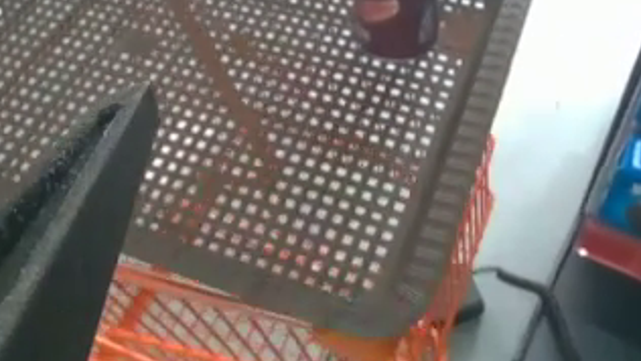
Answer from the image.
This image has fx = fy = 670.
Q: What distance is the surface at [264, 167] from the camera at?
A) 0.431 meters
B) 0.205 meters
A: A
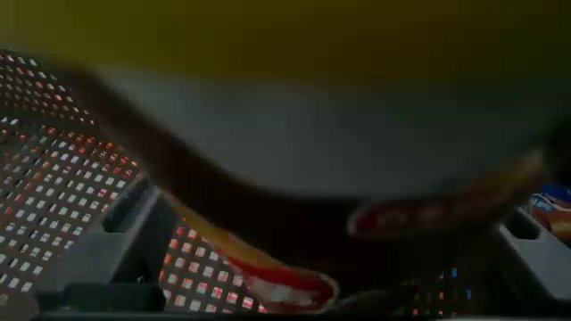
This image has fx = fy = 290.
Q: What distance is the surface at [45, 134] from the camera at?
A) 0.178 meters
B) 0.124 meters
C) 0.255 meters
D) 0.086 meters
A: C
